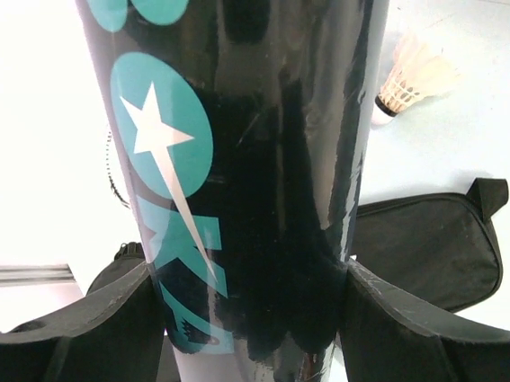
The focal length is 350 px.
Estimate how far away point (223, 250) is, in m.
0.079
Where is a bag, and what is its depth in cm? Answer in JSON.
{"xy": [430, 244], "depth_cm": 29.5}
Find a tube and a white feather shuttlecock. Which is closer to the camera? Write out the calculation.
Tube: at (238, 101), depth ≈ 6.0 cm
White feather shuttlecock: at (422, 72), depth ≈ 28.8 cm
Depths: 6.0 < 28.8
Closer to the camera: tube
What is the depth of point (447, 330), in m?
0.067
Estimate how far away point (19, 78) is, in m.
0.563
